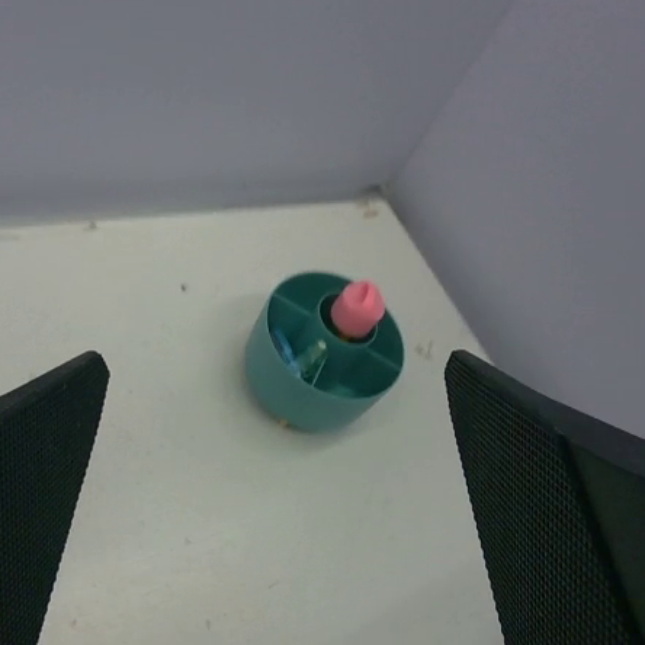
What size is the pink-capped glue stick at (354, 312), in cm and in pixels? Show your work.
True span: about 5.3 cm
Edge pixels: (337, 330), (378, 289)
Span in pixels = sqrt((378 - 337)^2 + (330 - 289)^2) = 58 px
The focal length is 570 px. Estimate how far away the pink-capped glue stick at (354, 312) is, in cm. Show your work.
Distance = focal length * true span / span in pixels = 570 * 5.3 / 58 = 52.1 cm
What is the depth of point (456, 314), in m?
0.785
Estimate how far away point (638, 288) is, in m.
0.626
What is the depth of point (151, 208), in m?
0.697
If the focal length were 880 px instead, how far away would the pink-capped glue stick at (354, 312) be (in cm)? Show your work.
Distance = focal length * true span / span in pixels = 880 * 5.3 / 58 = 80.4 cm
